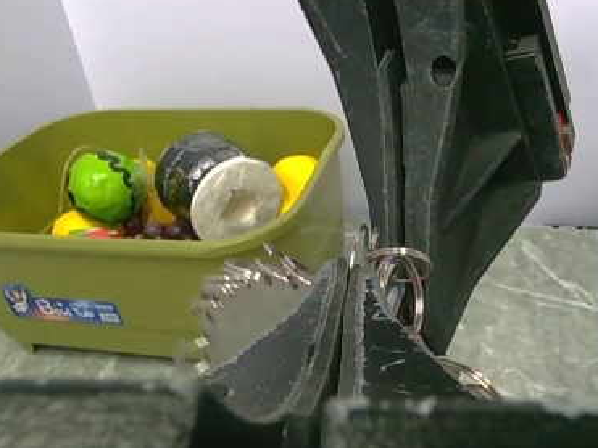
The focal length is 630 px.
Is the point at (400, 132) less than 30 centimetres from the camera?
Yes
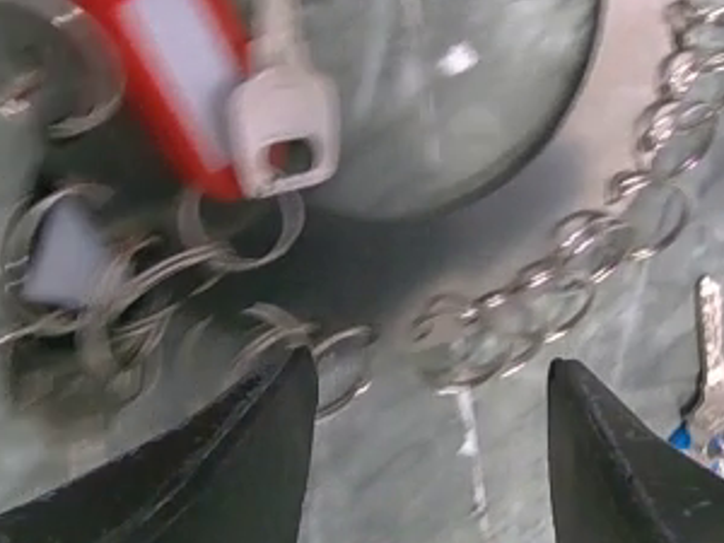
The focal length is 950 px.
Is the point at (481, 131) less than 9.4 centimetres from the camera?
No
